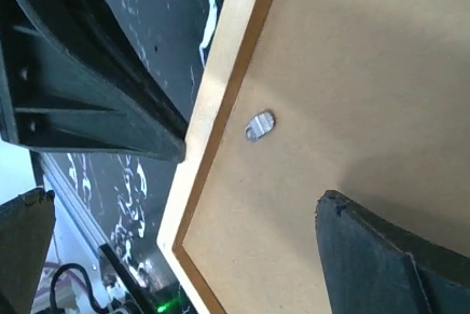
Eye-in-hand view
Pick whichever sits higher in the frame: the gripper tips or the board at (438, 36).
the board at (438, 36)

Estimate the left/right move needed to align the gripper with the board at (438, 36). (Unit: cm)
6.5 to the right

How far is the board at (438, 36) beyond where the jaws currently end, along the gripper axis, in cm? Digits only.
1.0

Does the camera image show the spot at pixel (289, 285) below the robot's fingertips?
yes

